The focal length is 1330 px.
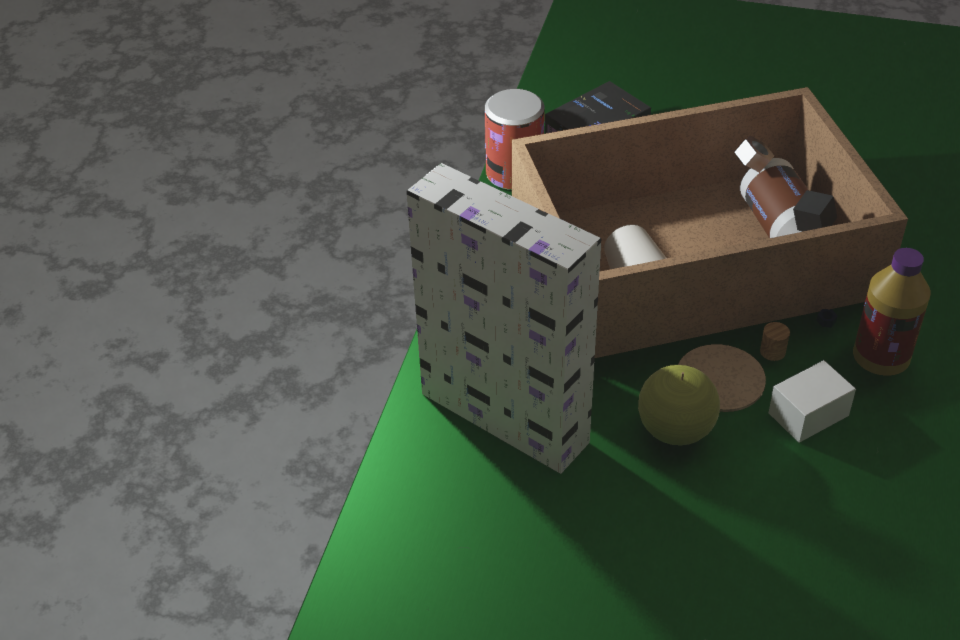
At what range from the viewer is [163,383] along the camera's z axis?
2727 millimetres

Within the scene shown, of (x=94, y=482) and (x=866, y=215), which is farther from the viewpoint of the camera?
(x=94, y=482)

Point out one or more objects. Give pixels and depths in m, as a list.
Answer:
- bottle (892, 315): 1.400 m
- block (811, 401): 1.380 m

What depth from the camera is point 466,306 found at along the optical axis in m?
1.304

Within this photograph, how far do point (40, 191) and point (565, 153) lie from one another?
1.958 meters

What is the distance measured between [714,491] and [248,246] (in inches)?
73.52

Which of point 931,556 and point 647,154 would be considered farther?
point 647,154

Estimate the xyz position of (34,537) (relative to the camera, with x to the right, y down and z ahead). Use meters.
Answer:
(-0.824, 0.402, 2.459)

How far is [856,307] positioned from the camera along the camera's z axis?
1538 millimetres

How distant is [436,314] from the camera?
1.346 meters

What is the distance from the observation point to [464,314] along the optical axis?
4.312 feet

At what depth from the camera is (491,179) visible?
170.5 cm

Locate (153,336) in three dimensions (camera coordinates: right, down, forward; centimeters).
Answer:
(-69.3, 3.5, 282.5)

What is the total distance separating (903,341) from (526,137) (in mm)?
492

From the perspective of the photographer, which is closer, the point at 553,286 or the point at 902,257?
the point at 553,286

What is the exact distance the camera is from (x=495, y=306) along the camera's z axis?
1.273 meters

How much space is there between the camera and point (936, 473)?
136.4 cm

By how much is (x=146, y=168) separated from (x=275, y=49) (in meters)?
0.570
